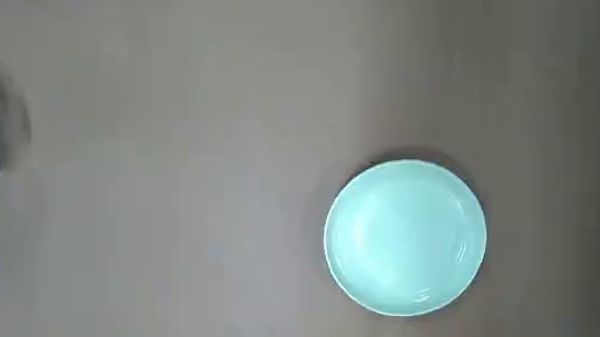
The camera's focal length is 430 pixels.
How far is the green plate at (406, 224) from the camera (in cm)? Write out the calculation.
Physical size ≈ 19.9 cm
Opposite edges: (324, 238), (485, 238)
Size in the image = 485 − 324 = 161 px
Depth = focal length × physical size ÷ size in the image = 430 × 19.9 ÷ 161 = 53.1 cm
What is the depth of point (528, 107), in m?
0.505
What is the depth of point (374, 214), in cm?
53.7
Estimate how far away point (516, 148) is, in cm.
51.6
